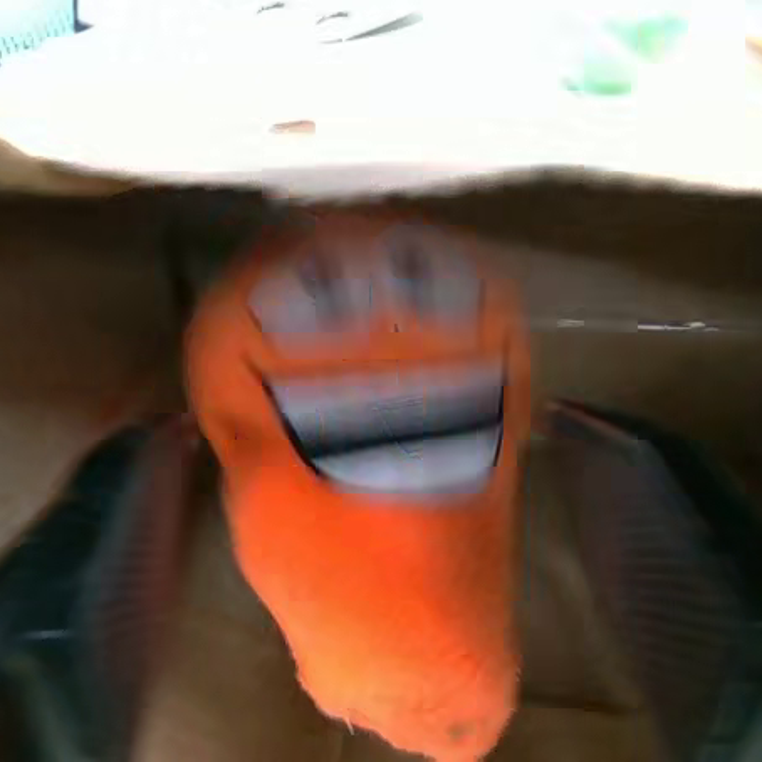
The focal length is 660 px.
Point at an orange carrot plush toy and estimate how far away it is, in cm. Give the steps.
Pixel: (358, 360)
Edge pixels: (225, 481), (515, 493)
Size in pixels = sqrt((515 - 225)**2 + (493 - 481)**2) = 290 px
Real size ~ 4.3 cm
Depth = focal length * real size / size in pixels = 660 * 4.3 / 290 = 9.8 cm
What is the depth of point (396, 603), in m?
0.091
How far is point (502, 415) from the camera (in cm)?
9.6
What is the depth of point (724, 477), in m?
0.072
